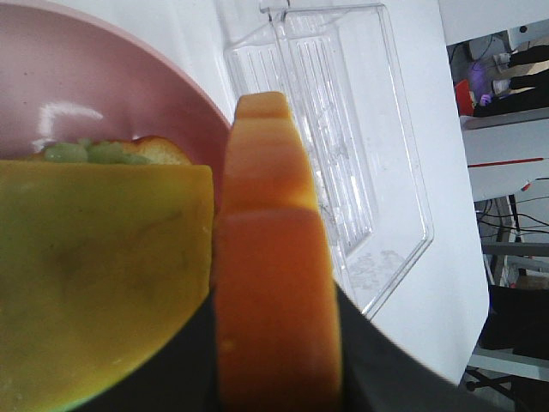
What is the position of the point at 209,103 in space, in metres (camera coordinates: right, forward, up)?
(-0.030, 0.200, 0.040)

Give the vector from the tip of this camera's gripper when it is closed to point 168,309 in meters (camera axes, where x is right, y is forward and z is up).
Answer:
(-0.043, 0.053, -0.018)

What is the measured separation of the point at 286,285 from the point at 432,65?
0.52 meters

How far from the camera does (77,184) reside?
152mm

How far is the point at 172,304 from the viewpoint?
0.574ft

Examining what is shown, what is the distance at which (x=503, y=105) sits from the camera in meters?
2.63

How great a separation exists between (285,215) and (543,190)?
10.563 ft

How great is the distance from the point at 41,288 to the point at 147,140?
75 millimetres

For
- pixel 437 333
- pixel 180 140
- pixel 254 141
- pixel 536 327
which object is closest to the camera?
pixel 254 141

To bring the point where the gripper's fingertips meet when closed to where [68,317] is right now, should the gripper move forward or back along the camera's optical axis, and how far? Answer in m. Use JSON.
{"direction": "forward", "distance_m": 0.024}

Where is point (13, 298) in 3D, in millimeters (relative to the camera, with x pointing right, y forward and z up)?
(-81, 133, -35)

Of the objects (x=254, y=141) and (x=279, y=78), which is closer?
(x=254, y=141)

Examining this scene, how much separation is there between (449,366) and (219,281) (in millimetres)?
524

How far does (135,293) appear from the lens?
163 mm

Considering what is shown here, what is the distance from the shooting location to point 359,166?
370 millimetres

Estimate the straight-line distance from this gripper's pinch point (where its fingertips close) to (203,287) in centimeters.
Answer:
7.2

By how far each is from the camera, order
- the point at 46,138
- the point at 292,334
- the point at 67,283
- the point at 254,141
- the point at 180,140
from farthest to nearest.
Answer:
the point at 180,140, the point at 46,138, the point at 67,283, the point at 254,141, the point at 292,334

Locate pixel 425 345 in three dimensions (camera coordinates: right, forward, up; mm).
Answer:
(163, 455, -169)

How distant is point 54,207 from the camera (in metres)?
0.14

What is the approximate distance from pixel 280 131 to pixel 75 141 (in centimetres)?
11.6

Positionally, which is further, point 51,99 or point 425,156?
point 425,156

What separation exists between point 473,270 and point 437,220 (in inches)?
5.47

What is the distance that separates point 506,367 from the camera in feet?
5.23

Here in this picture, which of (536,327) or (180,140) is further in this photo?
(536,327)

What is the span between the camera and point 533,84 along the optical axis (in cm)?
305.5

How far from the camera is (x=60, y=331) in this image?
14.2 centimetres

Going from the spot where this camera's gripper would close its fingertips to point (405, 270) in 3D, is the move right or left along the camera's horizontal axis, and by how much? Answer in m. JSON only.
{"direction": "right", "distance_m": 0.096}
